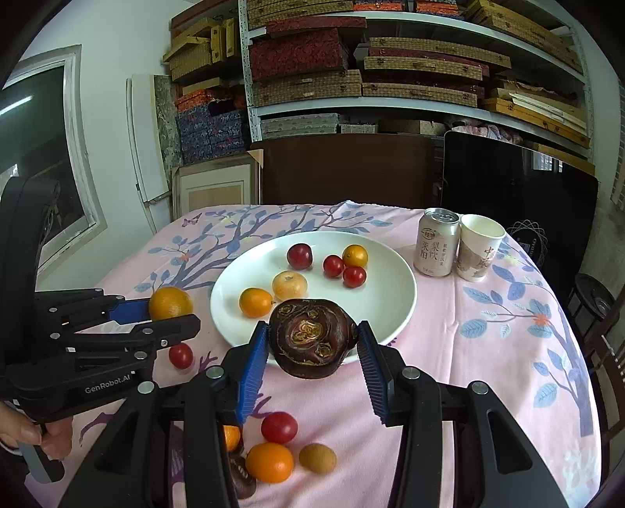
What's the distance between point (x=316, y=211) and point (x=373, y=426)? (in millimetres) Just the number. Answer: 441
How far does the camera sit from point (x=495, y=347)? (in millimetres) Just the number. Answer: 204
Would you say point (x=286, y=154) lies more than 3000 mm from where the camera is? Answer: no
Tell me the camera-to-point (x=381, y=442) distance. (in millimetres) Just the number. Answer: 156
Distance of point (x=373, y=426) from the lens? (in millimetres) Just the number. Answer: 171
